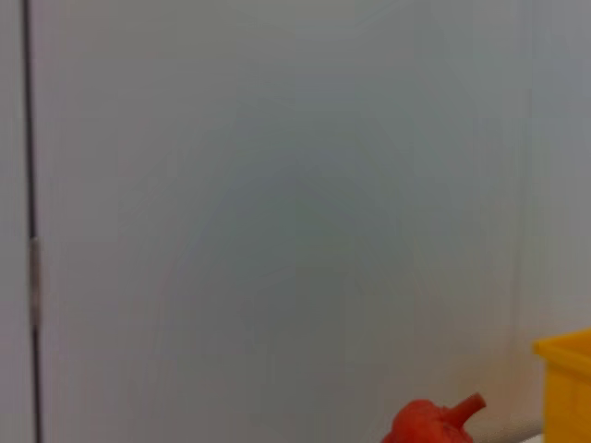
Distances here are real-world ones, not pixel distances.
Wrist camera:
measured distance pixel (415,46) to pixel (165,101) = 19.5 cm
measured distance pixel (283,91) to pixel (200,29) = 6.3 cm
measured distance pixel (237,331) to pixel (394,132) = 18.1 cm
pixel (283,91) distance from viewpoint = 35.8 cm
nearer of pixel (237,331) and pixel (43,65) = pixel (43,65)
